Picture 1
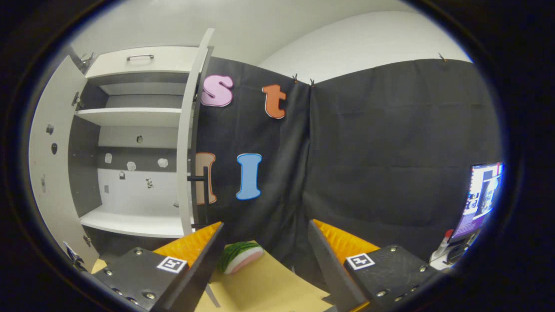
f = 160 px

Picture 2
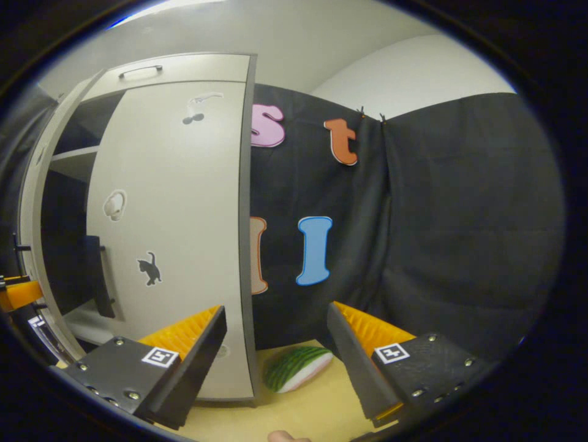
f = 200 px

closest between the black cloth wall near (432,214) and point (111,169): point (111,169)
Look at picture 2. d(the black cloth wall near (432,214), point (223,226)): 0.89 m
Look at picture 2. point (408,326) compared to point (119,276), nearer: point (119,276)
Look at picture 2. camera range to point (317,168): 0.81 m
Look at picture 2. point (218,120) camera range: 0.27 m
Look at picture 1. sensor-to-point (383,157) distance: 0.73 m
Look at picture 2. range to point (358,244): 0.88 m
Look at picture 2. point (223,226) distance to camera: 0.27 m
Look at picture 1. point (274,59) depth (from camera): 2.01 m
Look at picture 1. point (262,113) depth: 0.99 m
